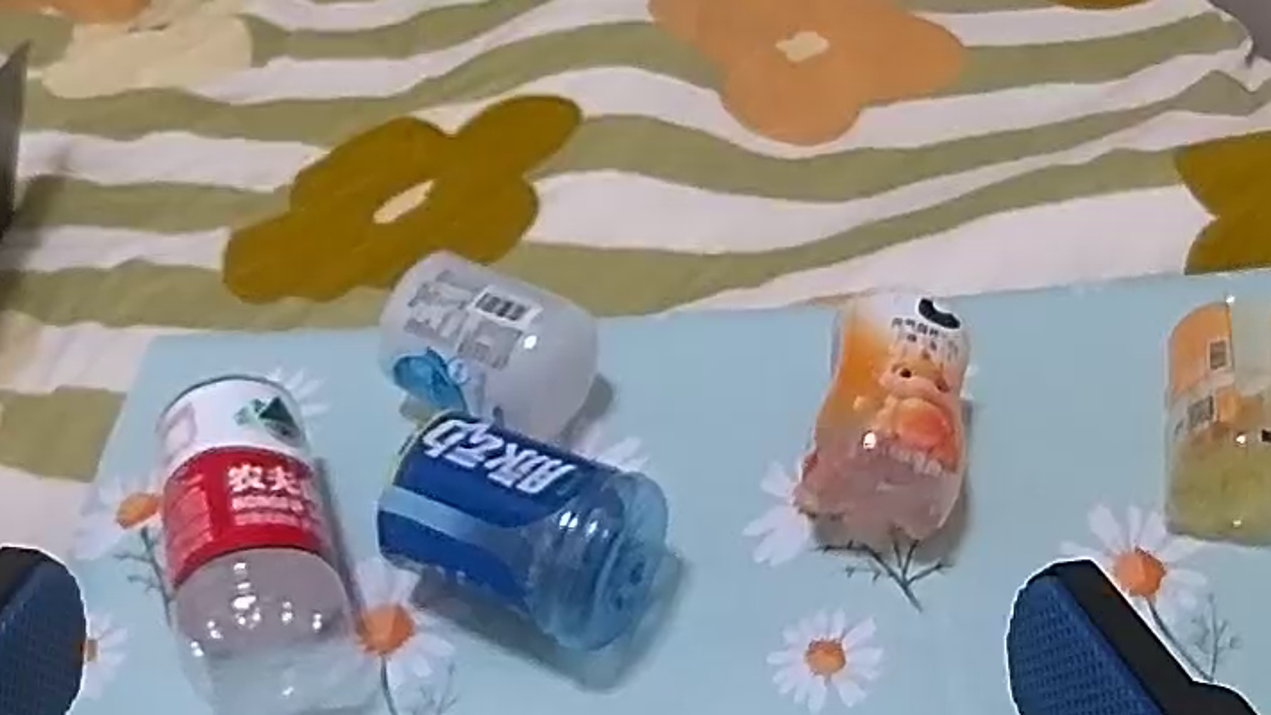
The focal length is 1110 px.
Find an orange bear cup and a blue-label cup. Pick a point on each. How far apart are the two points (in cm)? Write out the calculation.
Orange bear cup: at (892, 433), depth ≈ 36.3 cm
Blue-label cup: at (526, 538), depth ≈ 35.0 cm
Offset across the image ≈ 12.9 cm
Depth offset = 36.3 − 35.0 = 1.3 cm
Straight-line distance = √(offset across the image² + depth offset²) = √(12.9² + 1.3²) = 13.0 cm
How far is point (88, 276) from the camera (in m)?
0.875
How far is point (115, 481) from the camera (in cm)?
45.4
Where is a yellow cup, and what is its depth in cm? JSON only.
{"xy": [1241, 422], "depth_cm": 34.3}
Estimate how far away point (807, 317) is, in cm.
49.2
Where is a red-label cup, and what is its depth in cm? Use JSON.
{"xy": [254, 563], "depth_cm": 35.2}
